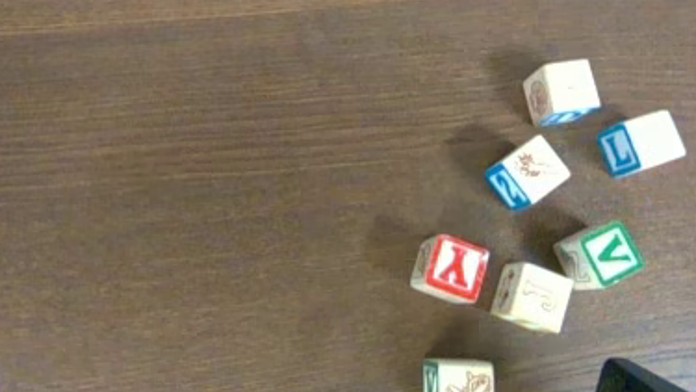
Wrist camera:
1. camera frame: the location of the blue-marked cube located at (529, 173) relative to the red-lettered cube located at (451, 259), as left/right, up/down, forward/back distances? Report lengths in cm. Use signs: + is right and up and forward. Format: JSON
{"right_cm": 4.9, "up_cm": 4.7, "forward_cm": 1.5}
2. Without touching the camera, which way should the pale cube located at (459, 378) be moved sideways so that it's centred horizontally in the frame? Format: JSON
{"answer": "left"}
3. Is the red-lettered cube located at (451, 259) narrow enough to fit between fingers with a 6.1 cm opening? Format: JSON
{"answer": true}
4. Determine whether the pale cube located at (459, 378) is down or up from the red-lettered cube located at (451, 259) in the image. Format: JSON
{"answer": "down"}
5. Looking at the gripper camera image, is the blue-marked cube located at (529, 173) narrower than 2 cm? Format: JSON
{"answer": false}
